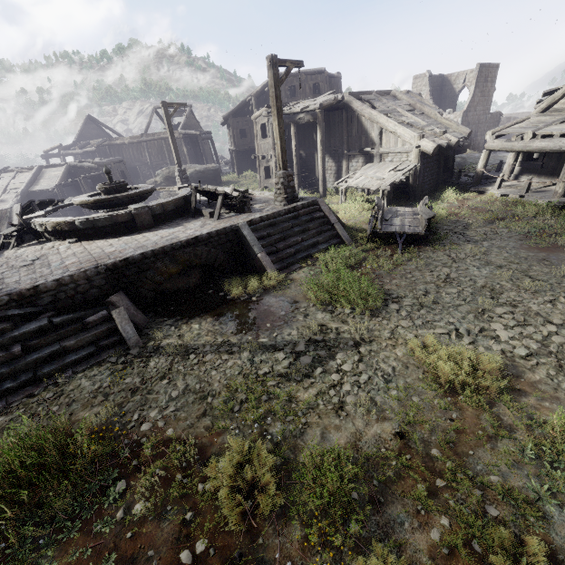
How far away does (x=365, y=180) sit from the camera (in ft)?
51.3

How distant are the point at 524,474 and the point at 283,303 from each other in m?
5.53

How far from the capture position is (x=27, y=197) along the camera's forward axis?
25.9 meters

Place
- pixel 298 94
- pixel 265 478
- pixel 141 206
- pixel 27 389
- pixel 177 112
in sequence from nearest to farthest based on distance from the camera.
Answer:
pixel 265 478 < pixel 27 389 < pixel 141 206 < pixel 298 94 < pixel 177 112

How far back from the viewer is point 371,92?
18.6 m

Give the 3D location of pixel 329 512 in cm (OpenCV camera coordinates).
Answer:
(58, 281, 351)

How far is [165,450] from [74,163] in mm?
28710

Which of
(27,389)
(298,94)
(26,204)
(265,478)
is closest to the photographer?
(265,478)

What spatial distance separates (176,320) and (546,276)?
9871 millimetres

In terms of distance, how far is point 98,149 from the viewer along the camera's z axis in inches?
1335

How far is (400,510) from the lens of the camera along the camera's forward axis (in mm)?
3443

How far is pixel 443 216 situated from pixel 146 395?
13.0 metres

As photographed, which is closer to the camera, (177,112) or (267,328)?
(267,328)

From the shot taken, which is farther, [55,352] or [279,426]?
[55,352]

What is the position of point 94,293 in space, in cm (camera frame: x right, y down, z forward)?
(-474, 28, 735)

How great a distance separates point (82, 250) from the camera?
8.91 m

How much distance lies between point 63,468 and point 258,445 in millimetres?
2647

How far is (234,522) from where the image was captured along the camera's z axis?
11.2 feet

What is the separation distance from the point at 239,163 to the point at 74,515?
3627 cm

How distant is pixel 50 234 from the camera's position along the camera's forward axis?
10.2 m

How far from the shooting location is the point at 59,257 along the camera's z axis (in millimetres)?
8578

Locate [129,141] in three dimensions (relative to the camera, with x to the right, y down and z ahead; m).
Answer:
(-18.31, -16.88, 34.94)

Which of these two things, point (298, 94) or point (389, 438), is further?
point (298, 94)
